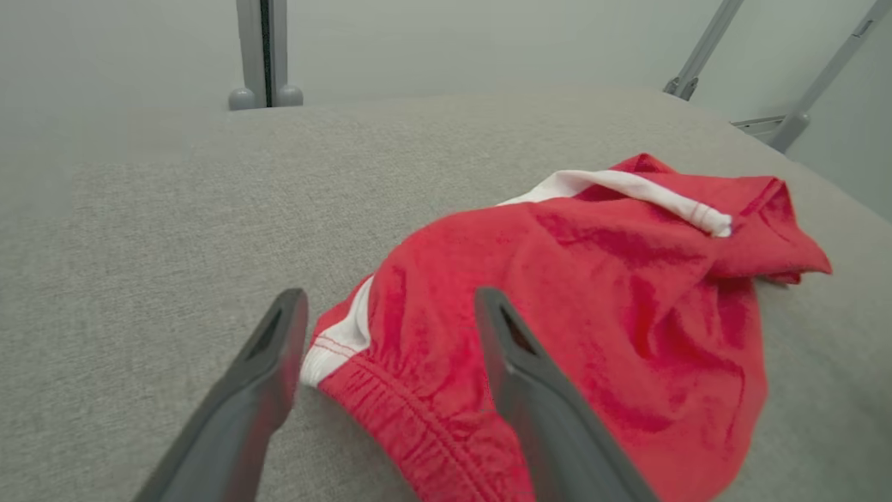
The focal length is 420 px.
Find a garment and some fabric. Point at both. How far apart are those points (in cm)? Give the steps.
Garment: pixel (624, 274), depth: about 19.5 cm
Fabric: pixel (68, 284), depth: about 18.8 cm
Offset across the image: about 25.6 cm
Depth offset = 19.5 - 18.8 = 0.7 cm
Distance = sqrt(offset across the image^2 + depth offset^2) = sqrt(25.6^2 + 0.7^2) = 25.6 cm
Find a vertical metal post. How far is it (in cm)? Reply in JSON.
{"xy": [693, 63], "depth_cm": 99.2}
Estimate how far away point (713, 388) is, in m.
0.17
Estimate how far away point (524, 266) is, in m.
0.16
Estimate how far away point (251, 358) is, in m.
0.08
